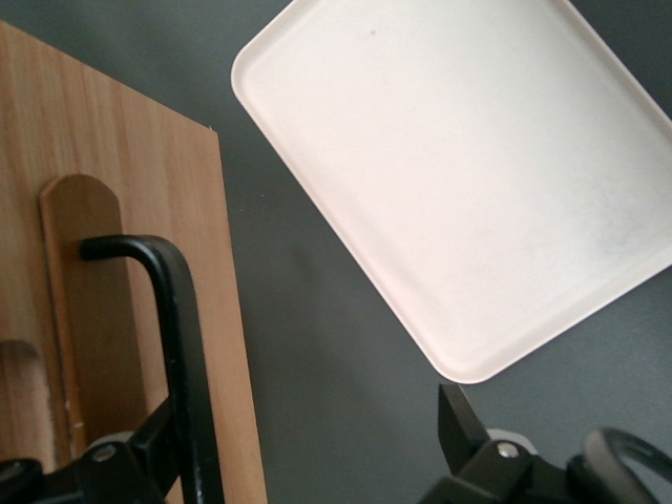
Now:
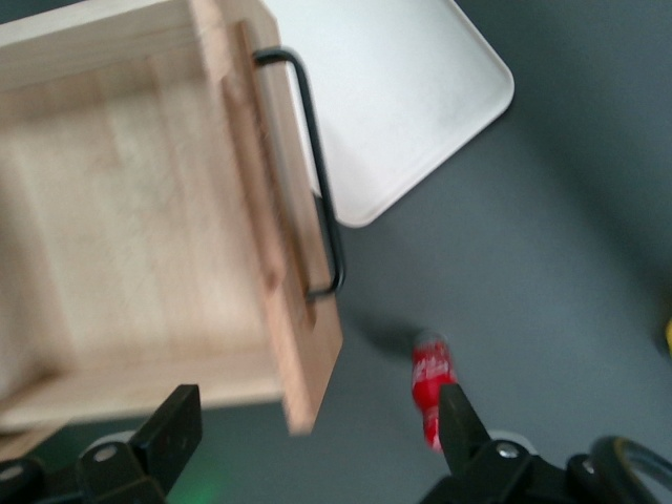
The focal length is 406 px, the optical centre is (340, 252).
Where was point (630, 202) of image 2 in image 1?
out of view
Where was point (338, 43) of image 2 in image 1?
[456, 128]
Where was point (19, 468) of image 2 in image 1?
on the gripper
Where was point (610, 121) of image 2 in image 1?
out of view
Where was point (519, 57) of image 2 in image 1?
out of view
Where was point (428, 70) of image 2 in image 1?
[587, 174]
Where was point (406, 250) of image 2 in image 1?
[535, 424]
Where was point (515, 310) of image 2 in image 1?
out of view
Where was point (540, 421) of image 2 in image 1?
out of view
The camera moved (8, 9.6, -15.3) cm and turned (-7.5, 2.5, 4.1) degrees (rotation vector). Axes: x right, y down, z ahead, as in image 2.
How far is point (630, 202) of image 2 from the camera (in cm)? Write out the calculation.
Match in image 1: out of view, so can't triangulate
Estimated depth ≈ 48.1 cm
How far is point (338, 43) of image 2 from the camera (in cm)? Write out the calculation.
Match in image 1: (456, 128)
Lens distortion: small
With the camera's turn undone = (456, 128) rotated by (7.5, -2.5, -4.1) degrees = (431, 61)
Shift in x = 431 - 338 = 93 px
Pixels from centre = 431 - 340 = 91 px
Depth = (focal length · move right - pixels from centre · move ahead) / shift = (406 · 8 - 91 · (-15.3)) / 93 = (3248 - (-1392.3)) / 93 = 4640.3 / 93 = 49.9 cm
